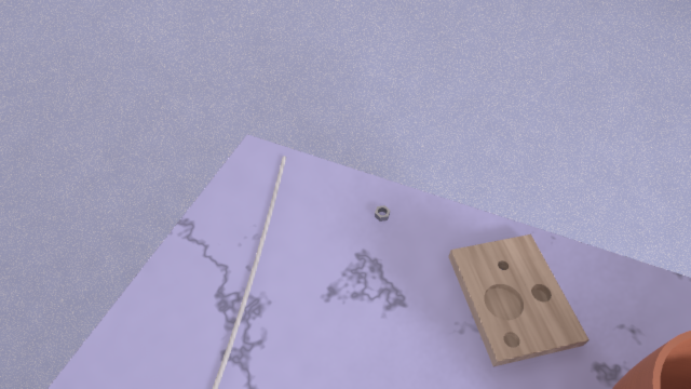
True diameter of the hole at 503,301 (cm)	3.1
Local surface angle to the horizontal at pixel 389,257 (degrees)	0
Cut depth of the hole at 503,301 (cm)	0.8
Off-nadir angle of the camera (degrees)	38
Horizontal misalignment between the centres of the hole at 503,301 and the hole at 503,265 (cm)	3.3
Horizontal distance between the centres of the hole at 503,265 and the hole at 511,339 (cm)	6.4
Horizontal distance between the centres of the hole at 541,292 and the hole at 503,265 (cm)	3.6
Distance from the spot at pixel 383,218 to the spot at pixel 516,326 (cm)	14.4
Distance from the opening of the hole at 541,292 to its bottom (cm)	0.9
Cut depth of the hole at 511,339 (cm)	0.6
